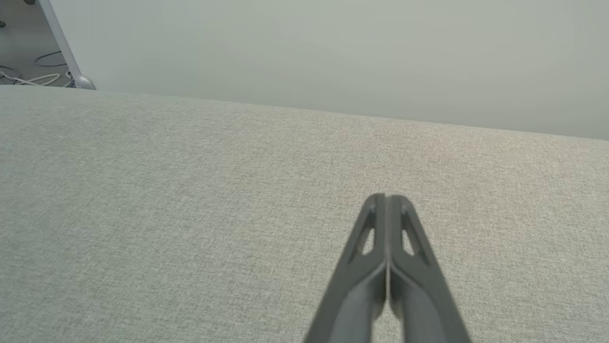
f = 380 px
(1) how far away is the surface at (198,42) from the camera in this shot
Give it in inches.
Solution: 29.0
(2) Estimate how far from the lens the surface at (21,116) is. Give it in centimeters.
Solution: 49.5
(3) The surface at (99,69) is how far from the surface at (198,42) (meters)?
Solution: 0.273
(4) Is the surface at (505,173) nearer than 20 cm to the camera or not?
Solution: No.
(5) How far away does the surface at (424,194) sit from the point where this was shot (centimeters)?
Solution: 32.2
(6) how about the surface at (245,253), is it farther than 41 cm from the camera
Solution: No.
